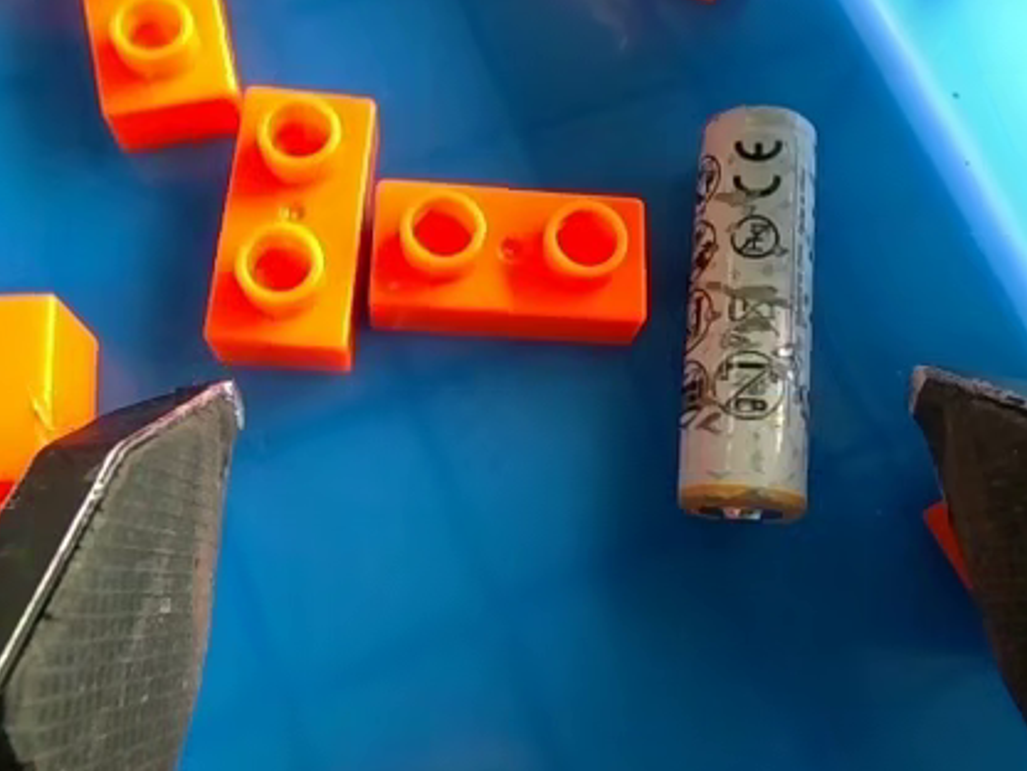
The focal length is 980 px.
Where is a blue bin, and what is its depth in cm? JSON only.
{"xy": [435, 549], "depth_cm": 11.9}
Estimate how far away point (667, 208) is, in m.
0.13
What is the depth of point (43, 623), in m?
0.06
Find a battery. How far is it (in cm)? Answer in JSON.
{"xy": [746, 332], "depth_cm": 11.7}
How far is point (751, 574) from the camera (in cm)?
12.0
